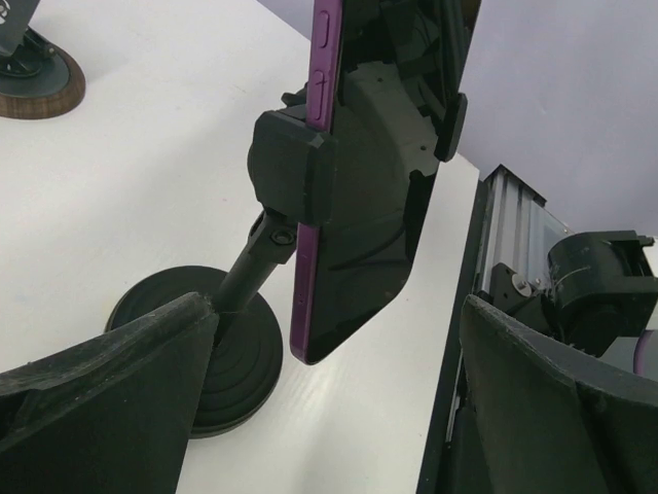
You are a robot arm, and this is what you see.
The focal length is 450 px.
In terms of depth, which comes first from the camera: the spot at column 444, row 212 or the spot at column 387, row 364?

the spot at column 387, row 364

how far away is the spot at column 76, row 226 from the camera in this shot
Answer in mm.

about 303 mm

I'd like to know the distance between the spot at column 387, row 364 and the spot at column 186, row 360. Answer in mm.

about 262 mm

